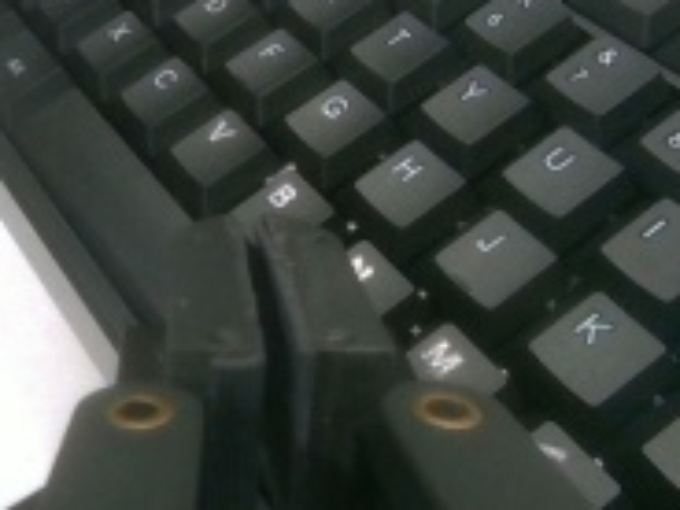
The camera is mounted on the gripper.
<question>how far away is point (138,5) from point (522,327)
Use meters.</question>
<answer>0.104 meters</answer>
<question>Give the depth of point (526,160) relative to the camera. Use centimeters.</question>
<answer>13.8 centimeters</answer>
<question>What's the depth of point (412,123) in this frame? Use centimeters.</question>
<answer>14.7 centimeters</answer>
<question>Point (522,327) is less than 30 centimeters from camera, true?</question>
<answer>yes</answer>
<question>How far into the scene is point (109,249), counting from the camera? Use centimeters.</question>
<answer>13.7 centimeters</answer>
